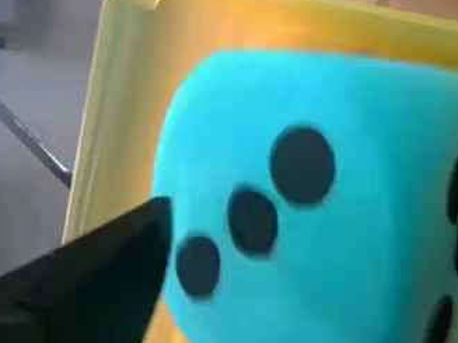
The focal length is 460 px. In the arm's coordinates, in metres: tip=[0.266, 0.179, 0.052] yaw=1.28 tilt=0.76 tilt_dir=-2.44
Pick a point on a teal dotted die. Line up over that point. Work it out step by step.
Teal dotted die: pixel (335, 156)
Where the gripper would land: (323, 213)
Gap right in the picture: about 0.013 m
Gap up in the picture: about 0.014 m
Picture right, in the arm's axes = (cos(yaw), sin(yaw)) = (cos(1.28), sin(1.28)) = (0.287, 0.958)
Picture up, in the arm's axes = (-sin(yaw), cos(yaw)) = (-0.958, 0.287)
Move = gap right * picture right + gap up * picture up = 0.013 * (0.287, 0.958) + 0.014 * (-0.958, 0.287) = (-0.010, 0.016) m
New position = tip + move = (0.266, 0.179) + (-0.010, 0.016) = (0.256, 0.195) m
Distance to move = sqrt((-0.010)^2 + 0.016^2) = 0.019 m
Already lined up (within 0.02 m)? 0.019 < 0.02, so yes
